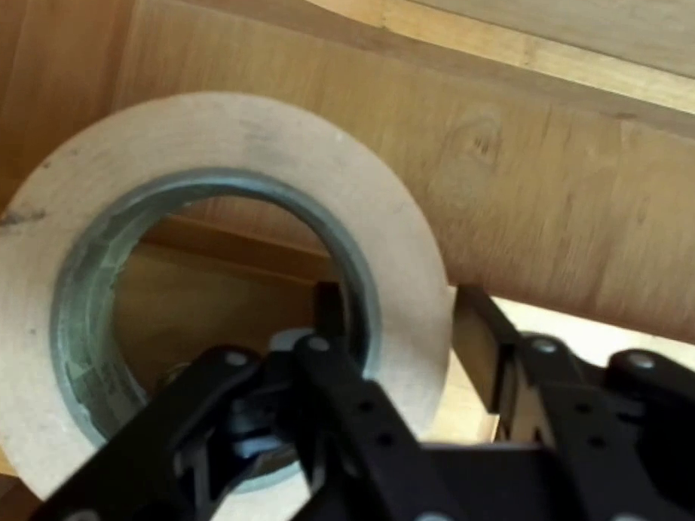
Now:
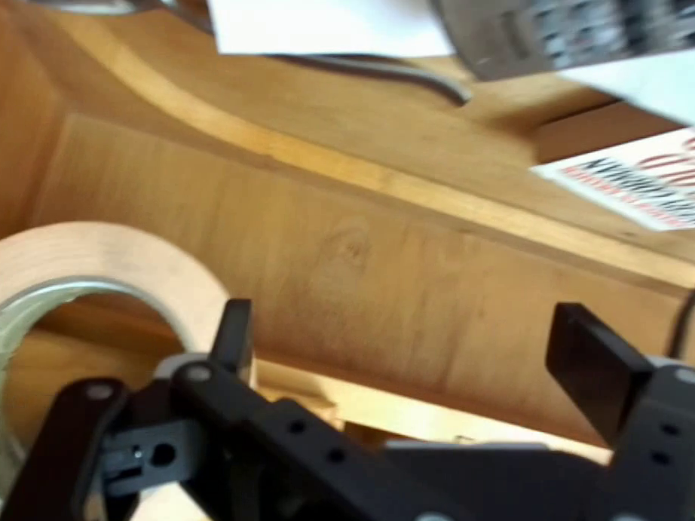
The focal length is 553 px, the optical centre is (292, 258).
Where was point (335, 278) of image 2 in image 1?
[459, 180]
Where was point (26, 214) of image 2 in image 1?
[102, 116]
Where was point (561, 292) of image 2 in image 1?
out of view
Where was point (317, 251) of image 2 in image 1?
[438, 148]
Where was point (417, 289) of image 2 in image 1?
[561, 191]
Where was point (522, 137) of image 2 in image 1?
out of view
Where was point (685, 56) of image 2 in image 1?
out of view
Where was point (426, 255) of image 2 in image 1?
[572, 149]
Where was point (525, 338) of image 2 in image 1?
[693, 247]
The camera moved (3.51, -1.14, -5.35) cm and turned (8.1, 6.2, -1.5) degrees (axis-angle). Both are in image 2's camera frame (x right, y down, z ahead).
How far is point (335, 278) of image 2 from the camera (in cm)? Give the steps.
Match in image 1: (459, 180)
Lens distortion: small
Without the rotation = (459, 180) rotated by (-8.1, -6.2, 1.5) degrees = (395, 263)
Shift in x = 395 - 335 = 60 px
Pixels from centre = 395 - 292 = 103 px
Depth = (focal length · move right - pixels from centre · move ahead) / shift = (553 · 3.51 - 103 · (-5.35)) / 60 = (1941.03 - (-551.05)) / 60 = 2492.08 / 60 = 41.5 cm
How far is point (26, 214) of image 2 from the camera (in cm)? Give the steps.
Match in image 1: (102, 116)
Lens distortion: small
Without the rotation = (102, 116) rotated by (-8.1, -6.2, 1.5) degrees = (41, 187)
Shift in y = 187 - 214 = -27 px
Pixels from centre = 187 - 258 = -71 px
Depth = (focal length · move down - pixels from centre · move ahead) / shift = (553 · (-1.14) - (-71) · (-5.35)) / (-27) = (-630.42 - 379.85) / (-27) = -1010.27 / (-27) = 37.4 cm
